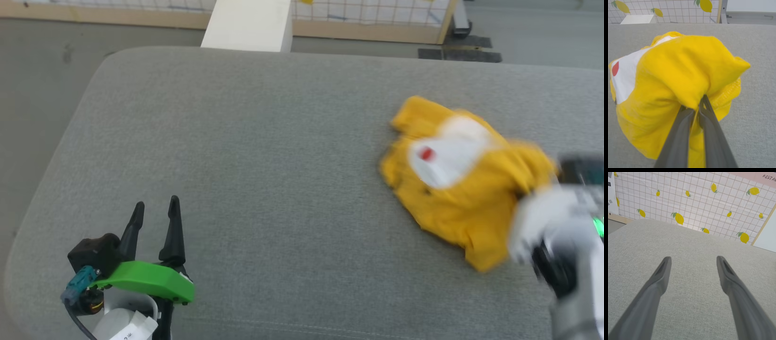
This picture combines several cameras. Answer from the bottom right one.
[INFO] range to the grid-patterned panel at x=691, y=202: 0.86 metres
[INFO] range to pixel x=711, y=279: 0.26 metres
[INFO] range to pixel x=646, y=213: 0.96 metres
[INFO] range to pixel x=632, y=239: 0.32 metres
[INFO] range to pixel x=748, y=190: 0.77 metres
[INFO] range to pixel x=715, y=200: 0.84 metres
